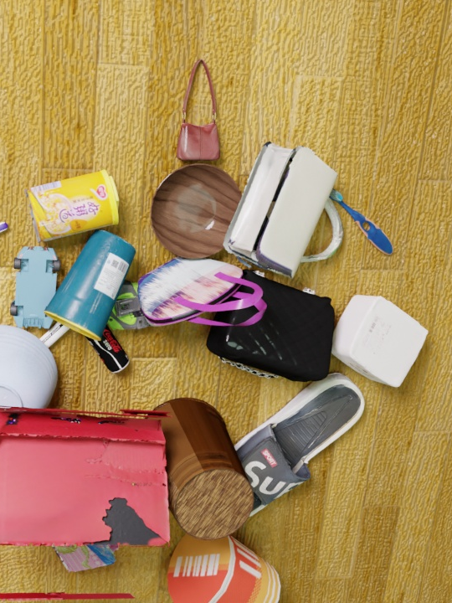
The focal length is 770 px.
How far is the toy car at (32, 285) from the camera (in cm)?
96.4
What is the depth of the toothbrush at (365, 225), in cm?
102.2
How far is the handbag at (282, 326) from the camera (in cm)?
102.1
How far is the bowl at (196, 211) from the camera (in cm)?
96.8
